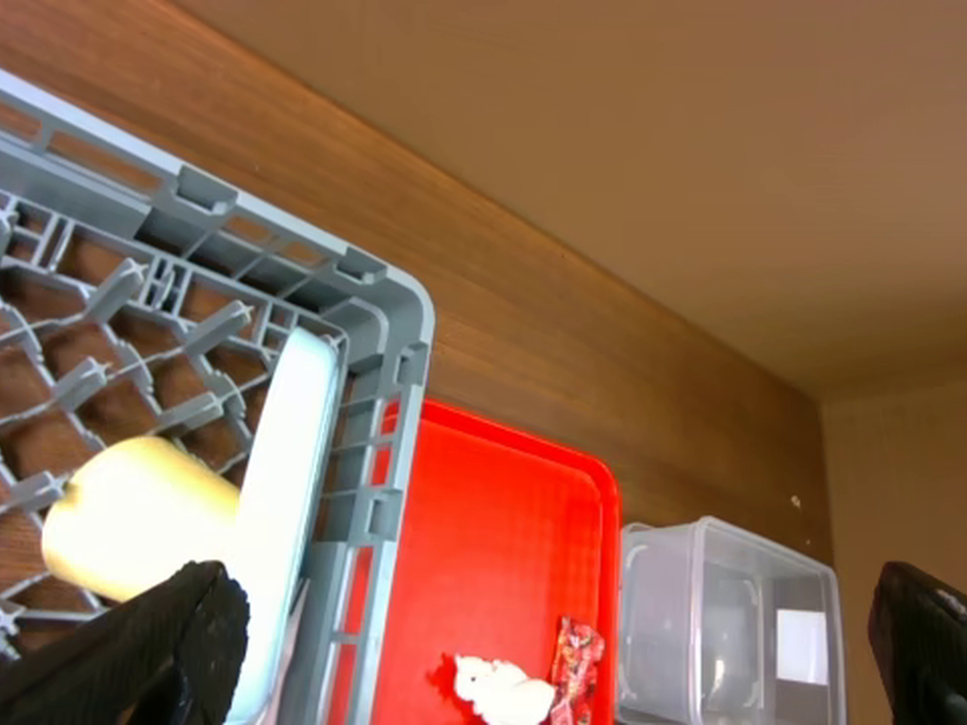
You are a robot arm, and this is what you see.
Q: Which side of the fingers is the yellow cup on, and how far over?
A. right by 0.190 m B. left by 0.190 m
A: B.
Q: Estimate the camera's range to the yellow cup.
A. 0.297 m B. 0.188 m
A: A.
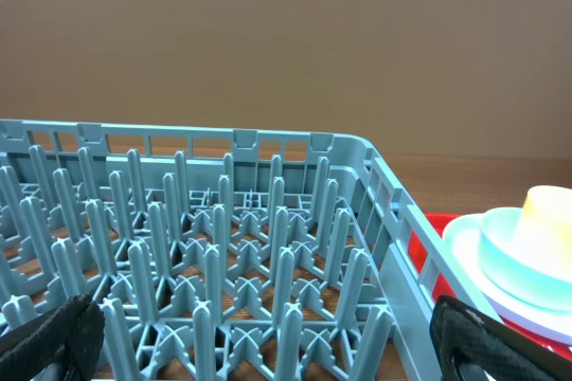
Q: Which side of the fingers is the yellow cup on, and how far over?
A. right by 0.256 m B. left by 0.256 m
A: A.
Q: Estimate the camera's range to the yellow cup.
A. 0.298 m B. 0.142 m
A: A.
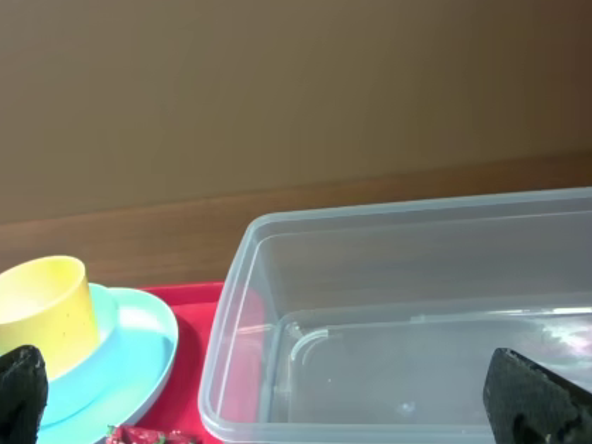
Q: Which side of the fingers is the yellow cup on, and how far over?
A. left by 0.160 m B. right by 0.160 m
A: A.
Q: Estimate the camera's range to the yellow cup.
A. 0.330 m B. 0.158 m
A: A.
